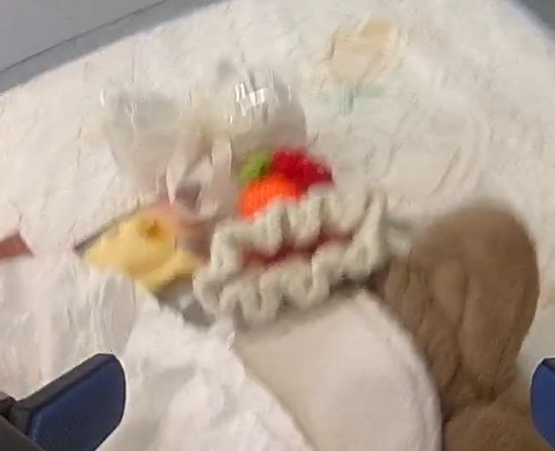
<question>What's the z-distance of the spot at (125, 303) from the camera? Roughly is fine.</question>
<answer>approximately 28 cm</answer>
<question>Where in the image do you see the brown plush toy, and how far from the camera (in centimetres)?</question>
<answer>(474, 292), 19 cm</answer>
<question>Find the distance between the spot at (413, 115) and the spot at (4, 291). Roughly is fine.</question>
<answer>approximately 25 cm</answer>
